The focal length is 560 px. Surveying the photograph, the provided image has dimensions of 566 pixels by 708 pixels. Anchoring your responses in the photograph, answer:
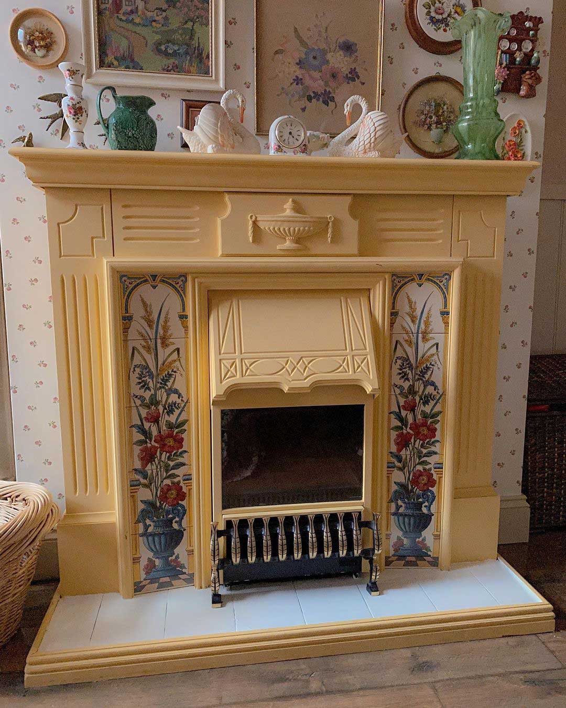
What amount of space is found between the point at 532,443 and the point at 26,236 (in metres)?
2.33

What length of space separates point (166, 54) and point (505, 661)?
2.41 m

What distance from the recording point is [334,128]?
221 centimetres

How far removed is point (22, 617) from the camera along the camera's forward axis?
6.64ft

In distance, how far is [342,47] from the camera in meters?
2.17

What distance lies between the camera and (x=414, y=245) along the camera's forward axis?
2.01 metres

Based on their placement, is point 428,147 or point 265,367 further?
point 428,147

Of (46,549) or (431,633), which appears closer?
(431,633)

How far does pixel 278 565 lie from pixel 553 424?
1.44 meters

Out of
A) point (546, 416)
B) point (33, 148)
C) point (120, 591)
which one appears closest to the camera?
point (33, 148)

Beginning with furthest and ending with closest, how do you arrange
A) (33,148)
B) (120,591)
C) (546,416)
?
(546,416) → (120,591) → (33,148)

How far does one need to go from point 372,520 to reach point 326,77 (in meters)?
1.70

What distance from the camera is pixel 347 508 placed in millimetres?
2029

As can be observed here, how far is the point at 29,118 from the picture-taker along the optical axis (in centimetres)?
204

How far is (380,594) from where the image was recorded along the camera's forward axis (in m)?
2.01

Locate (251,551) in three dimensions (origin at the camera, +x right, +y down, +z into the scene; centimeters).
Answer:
(-11, 69, 196)

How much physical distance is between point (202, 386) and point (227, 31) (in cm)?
133

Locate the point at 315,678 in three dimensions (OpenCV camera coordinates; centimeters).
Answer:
(10, 100, 172)

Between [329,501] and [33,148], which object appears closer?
[33,148]

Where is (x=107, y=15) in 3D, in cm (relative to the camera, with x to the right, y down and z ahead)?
(-63, -122, 201)

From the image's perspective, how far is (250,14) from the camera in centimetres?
211

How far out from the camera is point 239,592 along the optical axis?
2018 millimetres

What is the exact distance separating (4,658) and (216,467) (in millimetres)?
911
